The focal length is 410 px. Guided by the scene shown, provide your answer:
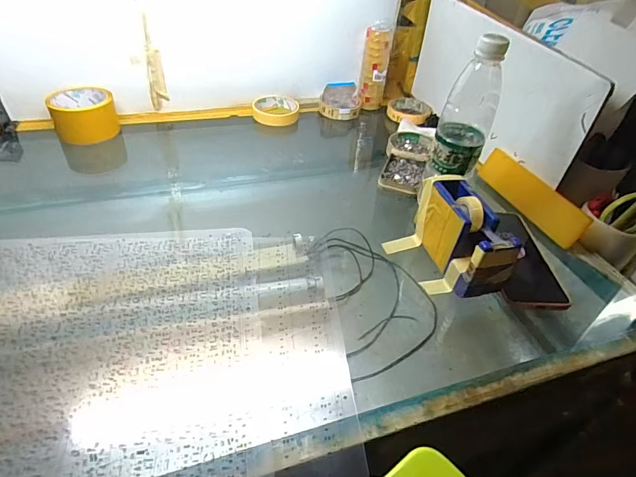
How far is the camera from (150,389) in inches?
13.73

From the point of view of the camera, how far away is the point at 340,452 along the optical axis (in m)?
0.320

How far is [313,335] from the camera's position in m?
0.404

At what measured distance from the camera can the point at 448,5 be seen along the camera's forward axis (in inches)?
28.57

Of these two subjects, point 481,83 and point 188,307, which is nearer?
point 188,307

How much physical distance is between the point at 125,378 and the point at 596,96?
591 mm

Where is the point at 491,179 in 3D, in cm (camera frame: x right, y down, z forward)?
(28.1, -9.6, 66.2)

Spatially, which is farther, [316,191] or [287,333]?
[316,191]

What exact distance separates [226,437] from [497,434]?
1.896 feet

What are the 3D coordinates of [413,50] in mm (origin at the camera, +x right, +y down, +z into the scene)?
(198, -389, 847)

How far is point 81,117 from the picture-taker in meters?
0.649

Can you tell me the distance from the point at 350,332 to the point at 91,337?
1.178ft

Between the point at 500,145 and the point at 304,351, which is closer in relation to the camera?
the point at 304,351

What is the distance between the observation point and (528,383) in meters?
0.391

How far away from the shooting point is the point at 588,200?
1.933 feet

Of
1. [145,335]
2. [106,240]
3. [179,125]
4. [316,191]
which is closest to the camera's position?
[145,335]

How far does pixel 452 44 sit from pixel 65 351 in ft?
2.449

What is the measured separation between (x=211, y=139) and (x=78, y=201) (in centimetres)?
28.5

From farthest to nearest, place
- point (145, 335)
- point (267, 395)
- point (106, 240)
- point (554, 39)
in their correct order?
1. point (554, 39)
2. point (106, 240)
3. point (145, 335)
4. point (267, 395)

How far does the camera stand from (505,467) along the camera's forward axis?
70.6 centimetres

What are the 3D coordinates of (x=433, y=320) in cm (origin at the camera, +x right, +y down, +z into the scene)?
(18.4, 13.1, 65.1)

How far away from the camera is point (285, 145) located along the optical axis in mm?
914

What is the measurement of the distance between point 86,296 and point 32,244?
4.72 inches
